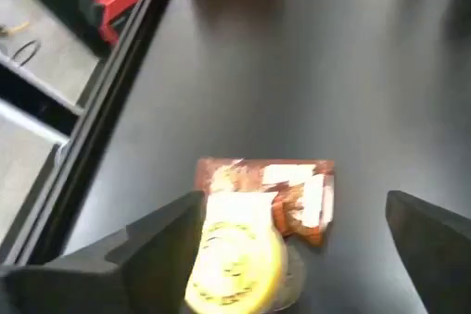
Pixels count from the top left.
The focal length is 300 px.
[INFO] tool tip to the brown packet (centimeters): 13.6
